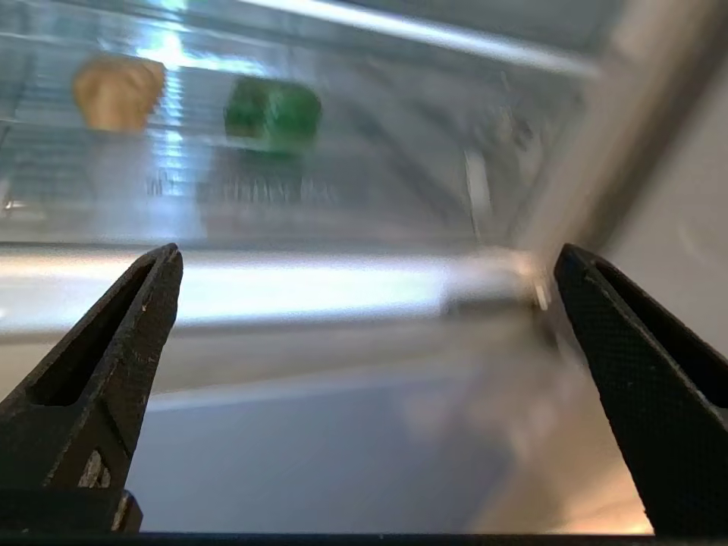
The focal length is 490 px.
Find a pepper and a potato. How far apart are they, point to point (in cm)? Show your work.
Pepper: pixel (272, 114), depth ≈ 29.6 cm
Potato: pixel (117, 91), depth ≈ 26.1 cm
Offset across the image ≈ 7.9 cm
Depth offset = 29.6 - 26.1 = 3.5 cm
Straight-line distance = √(offset across the image² + depth offset²) = √(7.9² + 3.5²) = 8.6 cm
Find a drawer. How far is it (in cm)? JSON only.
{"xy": [34, 190], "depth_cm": 27.6}
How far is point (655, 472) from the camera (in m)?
0.085
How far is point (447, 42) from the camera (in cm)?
30.3
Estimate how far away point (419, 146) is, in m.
0.343
